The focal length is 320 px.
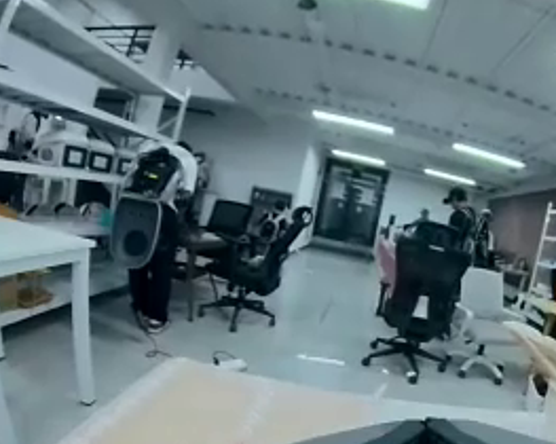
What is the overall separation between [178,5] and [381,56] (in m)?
2.331

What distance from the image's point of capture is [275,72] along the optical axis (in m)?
4.791

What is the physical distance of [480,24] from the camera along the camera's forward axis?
2.142 metres

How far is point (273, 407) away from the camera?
17.00 inches

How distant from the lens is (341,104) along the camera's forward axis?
5.185 metres

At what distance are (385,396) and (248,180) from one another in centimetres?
452.5

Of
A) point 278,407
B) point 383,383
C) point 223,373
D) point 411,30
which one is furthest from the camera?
point 411,30

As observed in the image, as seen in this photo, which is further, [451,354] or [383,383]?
[451,354]

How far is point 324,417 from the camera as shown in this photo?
0.408m

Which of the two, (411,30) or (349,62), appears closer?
(411,30)

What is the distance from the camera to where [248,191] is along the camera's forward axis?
583.0 centimetres

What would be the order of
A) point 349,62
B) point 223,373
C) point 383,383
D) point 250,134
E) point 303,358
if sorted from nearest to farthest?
point 223,373, point 383,383, point 303,358, point 349,62, point 250,134

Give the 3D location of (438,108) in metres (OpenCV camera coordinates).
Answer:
(2.143, -1.701, 4.111)

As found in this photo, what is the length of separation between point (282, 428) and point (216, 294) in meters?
2.944

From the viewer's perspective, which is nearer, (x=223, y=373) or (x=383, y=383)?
(x=223, y=373)

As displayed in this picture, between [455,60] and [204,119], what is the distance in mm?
4357

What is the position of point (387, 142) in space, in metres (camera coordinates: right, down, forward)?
(1.692, -1.332, 5.013)

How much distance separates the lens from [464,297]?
229.5cm

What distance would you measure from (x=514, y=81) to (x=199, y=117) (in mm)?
5038

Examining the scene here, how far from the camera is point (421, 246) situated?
1.940m

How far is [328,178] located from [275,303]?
8.802ft

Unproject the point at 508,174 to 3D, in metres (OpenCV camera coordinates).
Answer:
(3.646, -0.909, 4.327)

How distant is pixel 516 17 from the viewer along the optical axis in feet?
6.063
